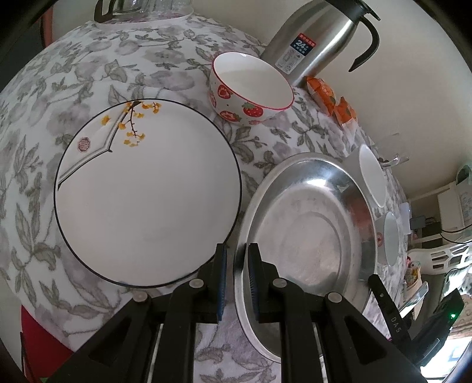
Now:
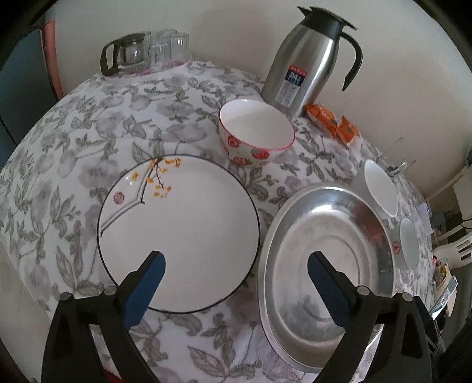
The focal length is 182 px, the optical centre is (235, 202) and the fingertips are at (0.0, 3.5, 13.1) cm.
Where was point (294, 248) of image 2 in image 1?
[279, 220]
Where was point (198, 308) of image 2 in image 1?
[162, 282]
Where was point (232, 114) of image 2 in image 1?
[227, 66]
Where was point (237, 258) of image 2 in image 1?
[212, 224]
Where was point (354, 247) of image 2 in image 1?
[339, 231]
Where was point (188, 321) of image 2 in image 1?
[150, 295]
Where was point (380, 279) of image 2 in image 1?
[361, 268]
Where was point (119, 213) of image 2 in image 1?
[82, 162]
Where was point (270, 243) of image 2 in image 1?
[254, 209]
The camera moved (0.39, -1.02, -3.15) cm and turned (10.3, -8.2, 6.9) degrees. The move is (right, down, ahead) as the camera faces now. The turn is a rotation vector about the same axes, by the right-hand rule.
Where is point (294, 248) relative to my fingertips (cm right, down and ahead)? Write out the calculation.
Match in image 1: (279, 220)
Lens distortion: too large to triangulate
Depth ≈ 19.6 cm
Right of the camera ≈ 6.8 cm
Down from the camera ≈ 5.3 cm
Offset = (right, down, depth) - fingertips = (6.8, 5.3, 19.6) - (0.0, 3.5, 13.1) = (6.8, 1.8, 6.5) cm
Would the fingertips close on that exact spot? no
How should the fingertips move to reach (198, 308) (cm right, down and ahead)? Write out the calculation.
Match in image 1: (162, 282)
Lens distortion: too large to triangulate
Depth ≈ 14.9 cm
Right of the camera ≈ -3.5 cm
Down from the camera ≈ 10.1 cm
Offset = (right, down, depth) - fingertips = (-3.5, 10.1, 14.9) - (0.0, 3.5, 13.1) = (-3.5, 6.6, 1.8) cm
Would the fingertips close on that exact spot? no
